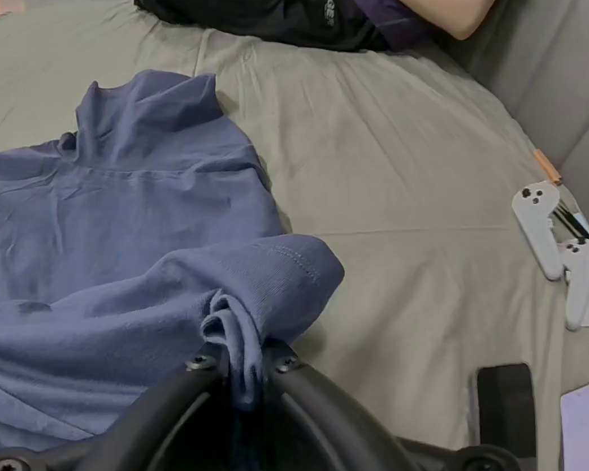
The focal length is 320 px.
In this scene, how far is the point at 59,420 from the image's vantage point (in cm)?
13.4

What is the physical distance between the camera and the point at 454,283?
277mm

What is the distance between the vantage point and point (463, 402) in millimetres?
211

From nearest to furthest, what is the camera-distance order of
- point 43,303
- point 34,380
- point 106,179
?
point 34,380, point 43,303, point 106,179

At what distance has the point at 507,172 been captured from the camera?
1.352 ft

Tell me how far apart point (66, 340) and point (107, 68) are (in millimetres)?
420

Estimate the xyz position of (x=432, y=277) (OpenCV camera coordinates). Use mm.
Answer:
(125, 39, 275)

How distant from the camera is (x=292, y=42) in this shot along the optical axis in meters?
0.525

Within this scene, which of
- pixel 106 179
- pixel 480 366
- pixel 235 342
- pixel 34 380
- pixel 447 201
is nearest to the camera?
pixel 235 342

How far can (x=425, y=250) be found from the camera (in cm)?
29.3

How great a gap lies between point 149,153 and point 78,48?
0.354 meters

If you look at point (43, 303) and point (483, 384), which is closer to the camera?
point (43, 303)

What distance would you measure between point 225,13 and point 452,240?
1.755ft

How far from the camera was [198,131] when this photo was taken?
0.322 m

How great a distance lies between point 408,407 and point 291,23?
60.4 centimetres

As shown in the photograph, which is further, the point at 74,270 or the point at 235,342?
the point at 74,270

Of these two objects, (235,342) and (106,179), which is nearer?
(235,342)

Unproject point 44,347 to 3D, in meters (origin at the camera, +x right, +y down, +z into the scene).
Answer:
(-0.133, 0.066, 0.133)

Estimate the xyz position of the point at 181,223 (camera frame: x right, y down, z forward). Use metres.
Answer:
(-0.093, -0.009, 0.252)

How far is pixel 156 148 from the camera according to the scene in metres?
0.292

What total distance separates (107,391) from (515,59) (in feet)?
2.621

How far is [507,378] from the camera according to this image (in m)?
0.222

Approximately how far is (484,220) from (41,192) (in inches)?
18.45
